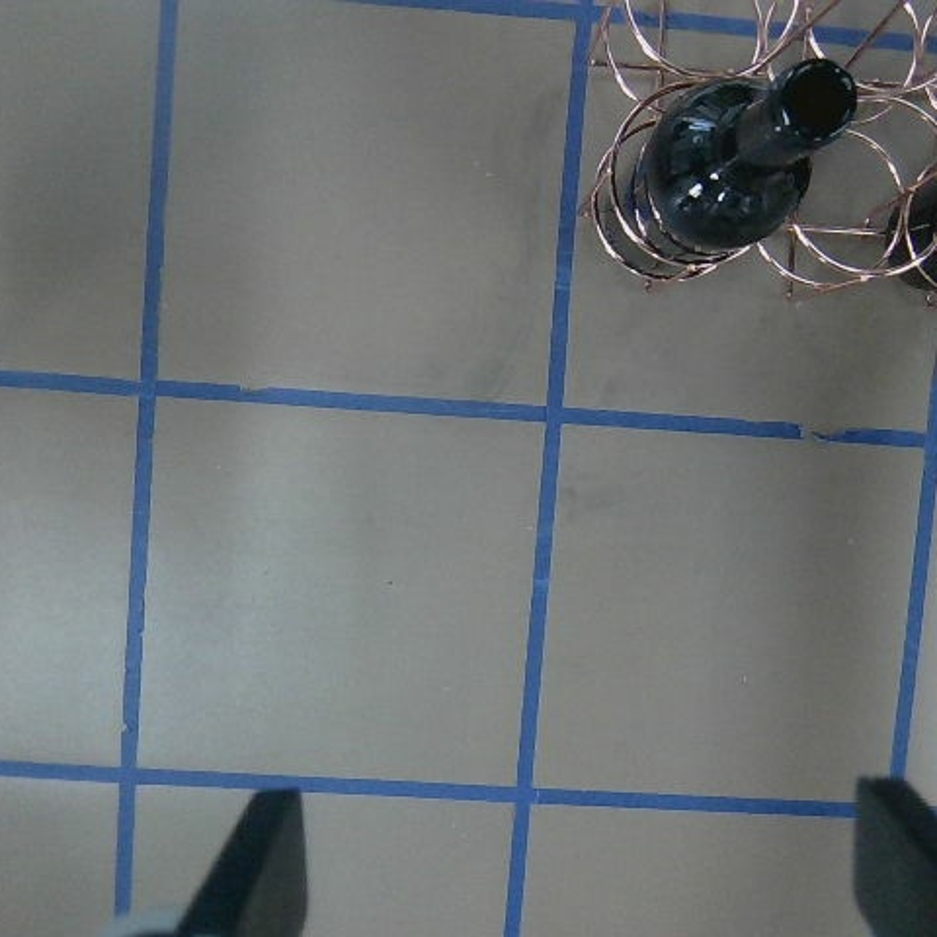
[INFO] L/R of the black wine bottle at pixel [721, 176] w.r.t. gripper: Right
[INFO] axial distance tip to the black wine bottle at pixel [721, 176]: 219 mm
